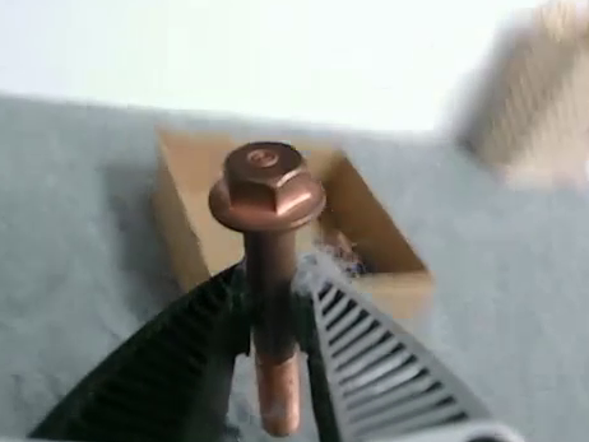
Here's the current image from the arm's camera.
For this image, is the copper bolt at (267, 191) less than 60 mm away from the camera? Answer yes or no.
Answer: No.
What's nearer the camera in this picture, pixel (278, 240) or pixel (213, 144)?
Answer: Pixel (278, 240).
camera to pixel (5, 41) distance pls
Answer: ~438 mm.
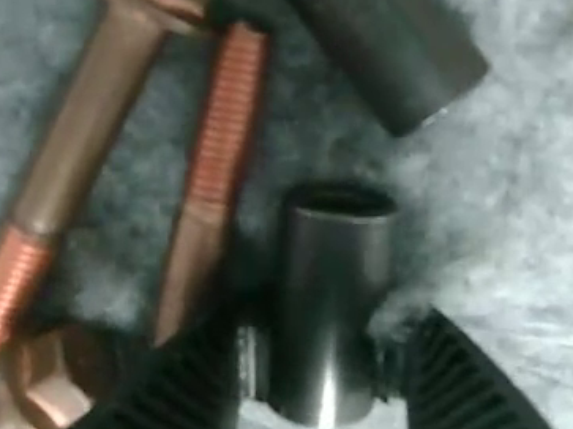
For this image, is the dark sleeve at (332, 253) less than 44 mm away from the camera? Answer yes or no.
Answer: No.
camera to pixel (180, 180) distance pls
Answer: ~119 mm.
